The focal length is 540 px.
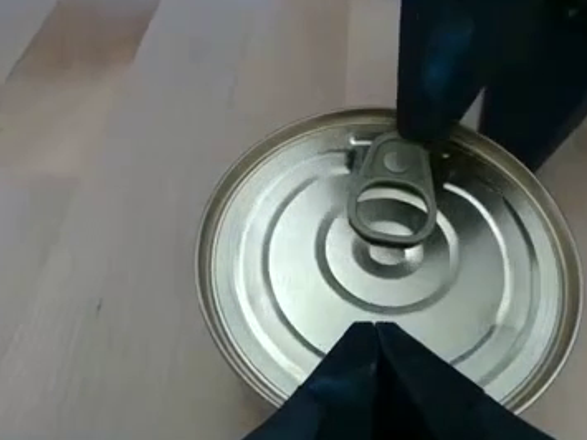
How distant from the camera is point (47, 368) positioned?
13.4 cm

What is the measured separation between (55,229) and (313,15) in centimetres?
12.9

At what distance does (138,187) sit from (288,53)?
0.260ft

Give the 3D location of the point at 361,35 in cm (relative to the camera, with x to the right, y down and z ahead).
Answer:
(2.7, -7.2, 21.3)

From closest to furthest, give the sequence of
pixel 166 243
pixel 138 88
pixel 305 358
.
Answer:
pixel 305 358 < pixel 166 243 < pixel 138 88

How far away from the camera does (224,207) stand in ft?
0.419

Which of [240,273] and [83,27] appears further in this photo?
[83,27]

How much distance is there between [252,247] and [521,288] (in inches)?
2.45

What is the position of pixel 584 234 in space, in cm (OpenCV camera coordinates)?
(9.0, 0.4, 16.1)

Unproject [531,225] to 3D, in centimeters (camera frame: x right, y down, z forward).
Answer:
(5.7, 0.1, 12.5)

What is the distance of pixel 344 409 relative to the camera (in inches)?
2.65

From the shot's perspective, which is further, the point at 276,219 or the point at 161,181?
the point at 161,181

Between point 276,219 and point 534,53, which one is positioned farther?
point 534,53

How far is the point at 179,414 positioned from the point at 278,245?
4.8 centimetres

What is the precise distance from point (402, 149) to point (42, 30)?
0.501ft

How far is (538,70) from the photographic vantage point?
0.172m

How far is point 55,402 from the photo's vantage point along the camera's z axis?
12.9 cm

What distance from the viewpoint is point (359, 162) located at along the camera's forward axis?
133mm

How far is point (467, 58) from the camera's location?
12.4cm

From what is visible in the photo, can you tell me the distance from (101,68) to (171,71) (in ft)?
0.080

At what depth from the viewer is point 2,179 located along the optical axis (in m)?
0.169

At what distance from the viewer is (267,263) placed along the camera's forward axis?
0.400 feet

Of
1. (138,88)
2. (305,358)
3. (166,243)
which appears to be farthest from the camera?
(138,88)
